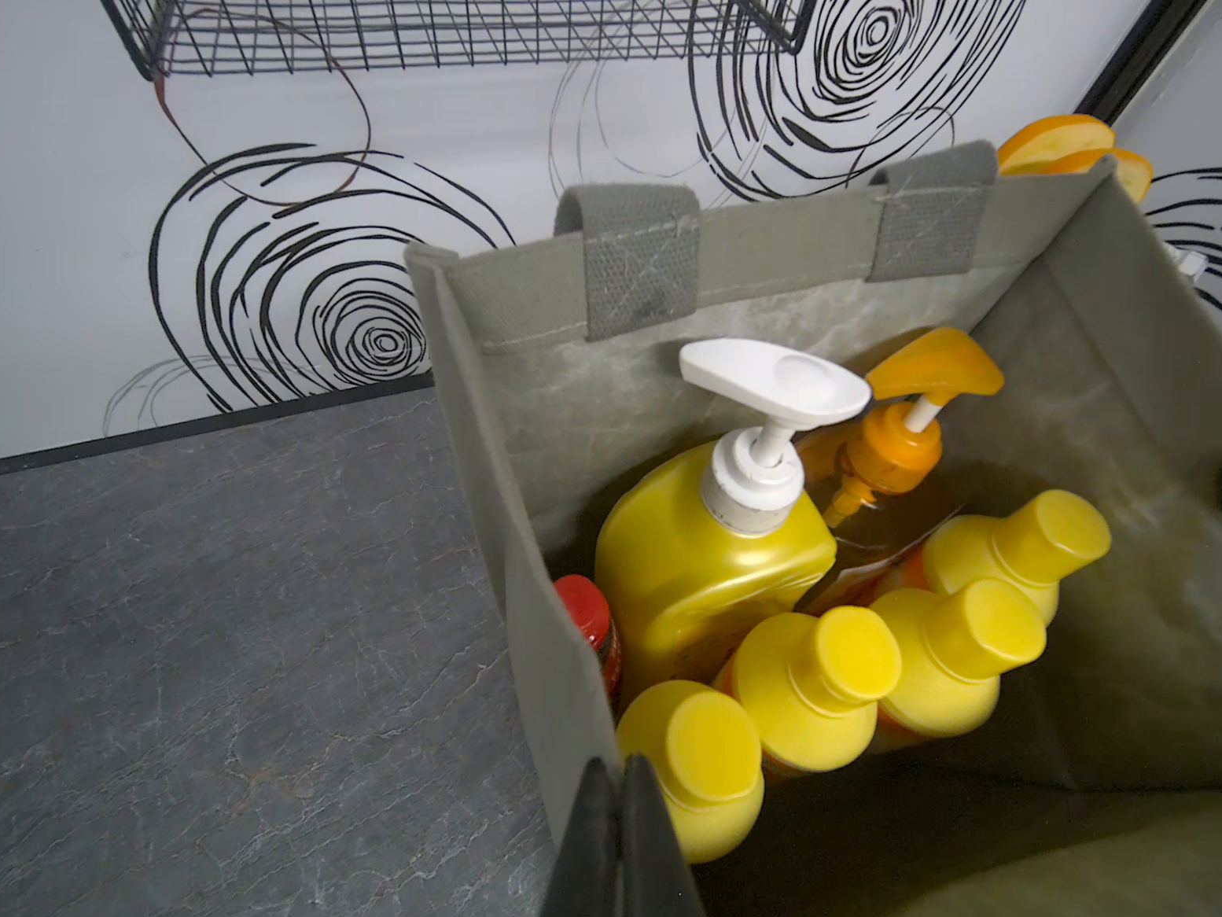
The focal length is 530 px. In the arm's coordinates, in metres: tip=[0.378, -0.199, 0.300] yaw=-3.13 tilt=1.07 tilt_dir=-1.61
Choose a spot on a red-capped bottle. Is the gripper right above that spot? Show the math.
Red-capped bottle: pixel (582, 587)
Where the gripper would land: (574, 840)
Error right in the image ≈ -0.005 m
Error up in the image ≈ 0.073 m
Image right, in the arm's axes = (cos(yaw), sin(yaw)) = (cos(-3.13), sin(-3.13)) = (-1.000, -0.012)
Image up, in the arm's axes = (-sin(yaw), cos(yaw)) = (0.012, -1.000)
Move = error right × image right + error up × image up = -0.005 × (-1.000, -0.012) + 0.073 × (0.012, -1.000) = (0.006, -0.073) m
New position = tip + move = (0.378, -0.199) + (0.006, -0.073) = (0.384, -0.272) m
Distance to move = √(0.006² + (-0.073)²) = 0.073 m
Lined up (within 0.02 m)? 0.073 ≥ 0.02, so no
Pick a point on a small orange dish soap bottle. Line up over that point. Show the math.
Small orange dish soap bottle: pixel (870, 460)
Where the gripper would land: (574, 840)
Error right in the image ≈ 0.121 m
Error up in the image ≈ 0.127 m
Image right, in the arm's axes = (cos(yaw), sin(yaw)) = (cos(-3.13), sin(-3.13)) = (-1.000, -0.012)
Image up, in the arm's axes = (-sin(yaw), cos(yaw)) = (0.012, -1.000)
Move = error right × image right + error up × image up = 0.121 × (-1.000, -0.012) + 0.127 × (0.012, -1.000) = (-0.119, -0.128) m
New position = tip + move = (0.378, -0.199) + (-0.119, -0.128) = (0.259, -0.327) m
Distance to move = √((-0.119)² + (-0.128)²) = 0.175 m
Lined up already (within 0.02 m)? 0.175 ≥ 0.02, so no
